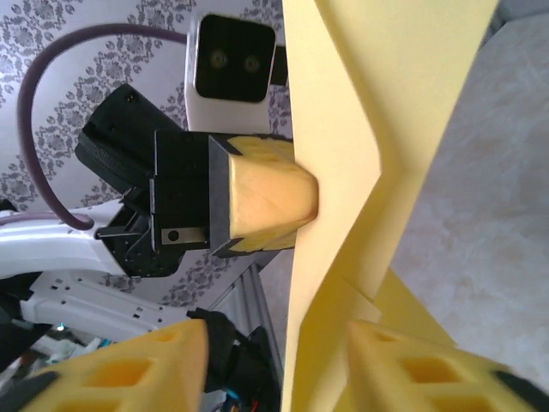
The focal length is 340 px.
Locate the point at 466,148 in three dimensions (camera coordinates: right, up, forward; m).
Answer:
(0.288, 0.091, 0.503)

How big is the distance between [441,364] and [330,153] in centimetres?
6.7

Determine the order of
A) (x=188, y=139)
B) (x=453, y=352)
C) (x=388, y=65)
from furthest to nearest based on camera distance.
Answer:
(x=188, y=139)
(x=388, y=65)
(x=453, y=352)

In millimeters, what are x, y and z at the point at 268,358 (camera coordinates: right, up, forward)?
(-9, -229, 519)

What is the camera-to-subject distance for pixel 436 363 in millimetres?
71

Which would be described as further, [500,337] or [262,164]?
[500,337]

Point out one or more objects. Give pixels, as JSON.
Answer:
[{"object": "purple cable", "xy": [25, 129]}]

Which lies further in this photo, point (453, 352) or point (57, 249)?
point (57, 249)

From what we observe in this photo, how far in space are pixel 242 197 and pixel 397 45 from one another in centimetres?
7.2

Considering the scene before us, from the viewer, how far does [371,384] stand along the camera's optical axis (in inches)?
2.73

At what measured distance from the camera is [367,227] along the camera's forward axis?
100mm

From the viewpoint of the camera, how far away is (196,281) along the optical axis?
2.561ft

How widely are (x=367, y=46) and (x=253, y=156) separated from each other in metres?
0.058

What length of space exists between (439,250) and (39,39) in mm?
711

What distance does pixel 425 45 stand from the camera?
0.087 metres

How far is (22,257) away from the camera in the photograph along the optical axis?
1.111 feet

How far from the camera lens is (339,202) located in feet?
0.351

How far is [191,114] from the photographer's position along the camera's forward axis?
192 mm
